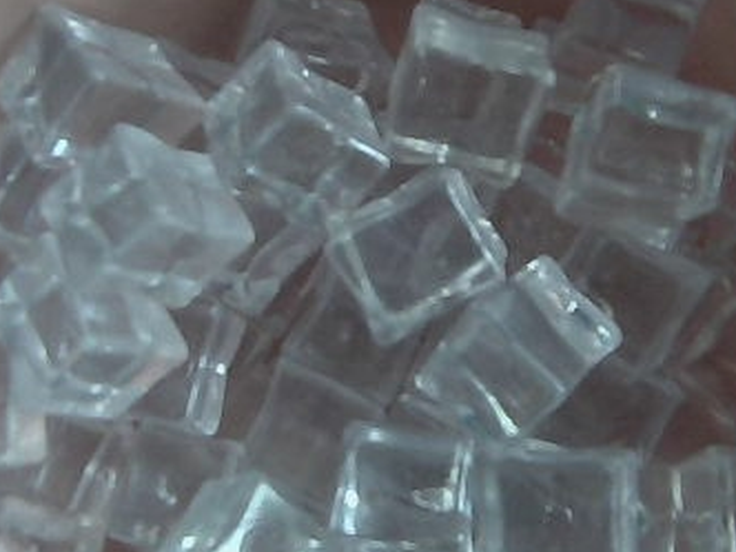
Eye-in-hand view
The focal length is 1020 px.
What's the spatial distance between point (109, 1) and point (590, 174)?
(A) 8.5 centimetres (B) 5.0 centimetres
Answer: A
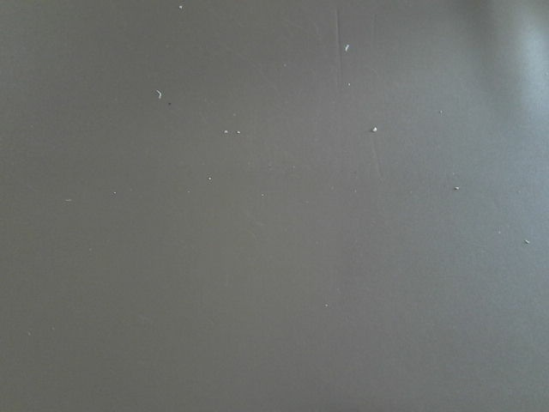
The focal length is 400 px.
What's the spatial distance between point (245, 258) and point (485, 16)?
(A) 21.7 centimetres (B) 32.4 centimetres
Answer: B
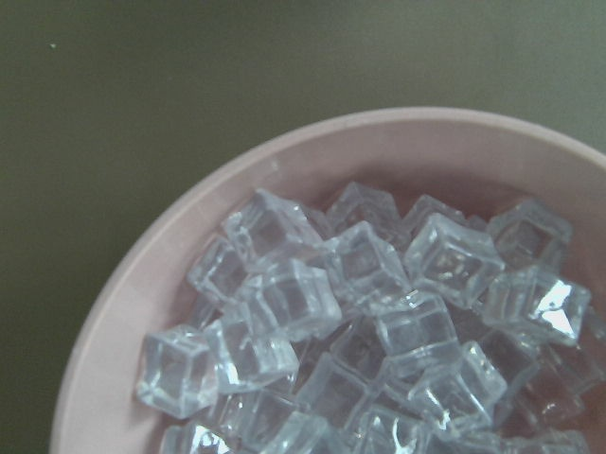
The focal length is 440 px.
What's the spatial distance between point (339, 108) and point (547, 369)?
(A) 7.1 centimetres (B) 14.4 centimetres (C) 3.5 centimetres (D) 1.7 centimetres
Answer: B
